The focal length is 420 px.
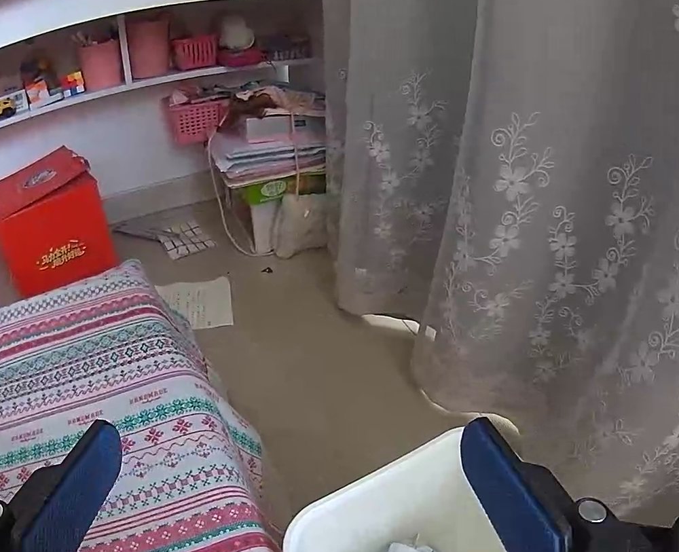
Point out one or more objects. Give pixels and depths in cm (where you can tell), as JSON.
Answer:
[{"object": "lace curtain", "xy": [599, 203]}, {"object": "red box", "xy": [49, 232], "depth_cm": 73.4}, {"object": "white trash bin", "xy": [328, 544], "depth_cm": 33.2}]

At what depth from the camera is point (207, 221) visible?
118.5 cm

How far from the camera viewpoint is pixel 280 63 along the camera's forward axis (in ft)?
3.260

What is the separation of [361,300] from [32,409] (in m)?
0.619

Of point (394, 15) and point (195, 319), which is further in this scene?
point (195, 319)

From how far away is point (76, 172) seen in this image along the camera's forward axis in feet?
2.494

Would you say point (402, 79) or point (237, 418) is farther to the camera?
point (402, 79)

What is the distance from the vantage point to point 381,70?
584 mm

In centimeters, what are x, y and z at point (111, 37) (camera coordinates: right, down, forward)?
(-53.3, -60.1, 79.2)

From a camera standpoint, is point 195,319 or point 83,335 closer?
point 83,335

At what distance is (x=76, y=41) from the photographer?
2.491 ft

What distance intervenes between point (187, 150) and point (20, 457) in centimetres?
106.3

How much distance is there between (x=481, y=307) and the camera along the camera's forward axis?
1.733 ft

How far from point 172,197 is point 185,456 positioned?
1064 millimetres

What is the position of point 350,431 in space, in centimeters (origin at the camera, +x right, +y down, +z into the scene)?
(2.1, 25.3, 65.3)

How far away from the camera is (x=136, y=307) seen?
471 mm

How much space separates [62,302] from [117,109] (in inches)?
30.99

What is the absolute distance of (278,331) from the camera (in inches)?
32.73
